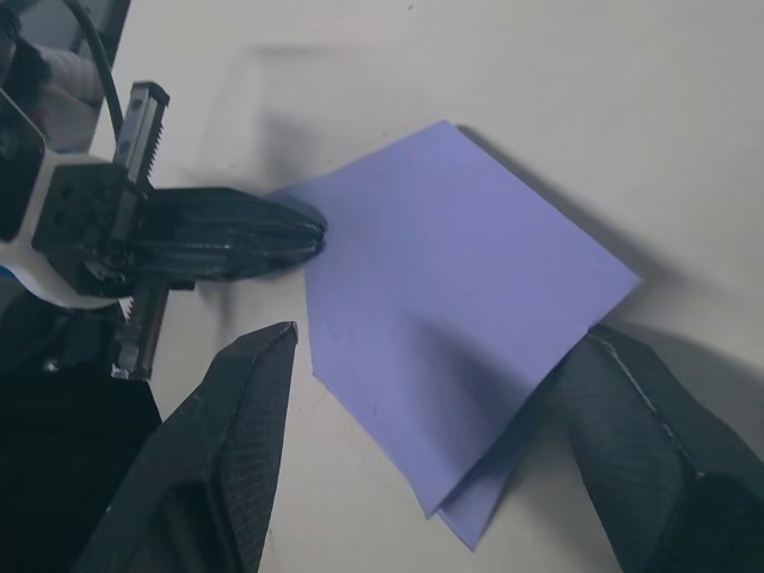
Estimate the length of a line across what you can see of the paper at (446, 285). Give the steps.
Physical span ≈ 8.4 cm
Edges: (347, 408), (526, 187)
Span in the image = √((526 - 347)² + (408 - 187)²) = 284 px
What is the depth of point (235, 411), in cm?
6.6
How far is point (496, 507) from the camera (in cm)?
10.5
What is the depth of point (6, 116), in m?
0.153
